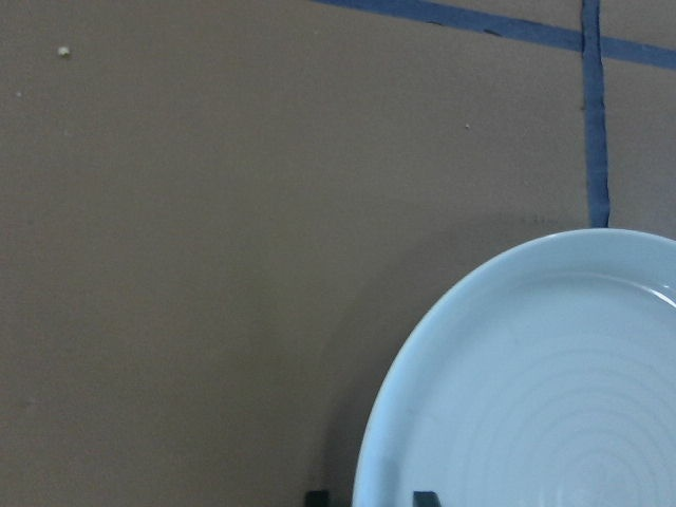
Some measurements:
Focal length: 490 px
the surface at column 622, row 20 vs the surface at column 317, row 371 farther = the surface at column 622, row 20
